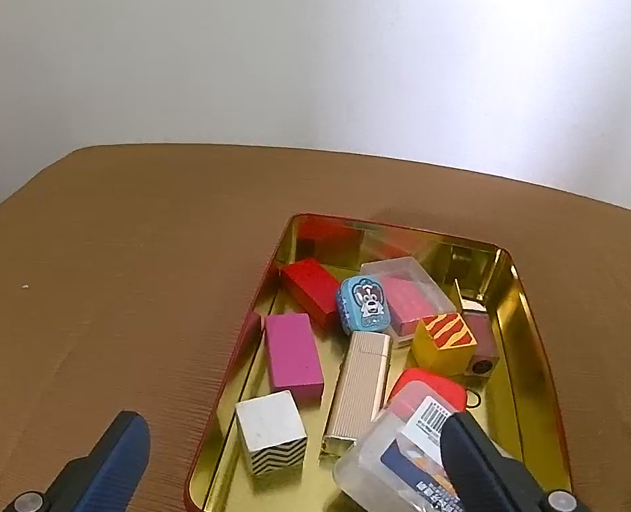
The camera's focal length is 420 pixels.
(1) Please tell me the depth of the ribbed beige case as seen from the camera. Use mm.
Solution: 223 mm
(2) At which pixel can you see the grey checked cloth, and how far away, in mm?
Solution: not in frame
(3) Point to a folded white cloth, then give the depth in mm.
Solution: not in this picture
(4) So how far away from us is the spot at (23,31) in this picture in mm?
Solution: 476 mm
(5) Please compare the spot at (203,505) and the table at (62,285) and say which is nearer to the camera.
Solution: the spot at (203,505)
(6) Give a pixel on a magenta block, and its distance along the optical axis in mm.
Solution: (291,352), 243 mm
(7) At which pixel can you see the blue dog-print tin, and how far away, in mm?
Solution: (364,305), 266 mm
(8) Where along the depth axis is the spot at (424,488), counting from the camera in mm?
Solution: 147 mm
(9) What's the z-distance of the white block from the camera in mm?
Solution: 175 mm
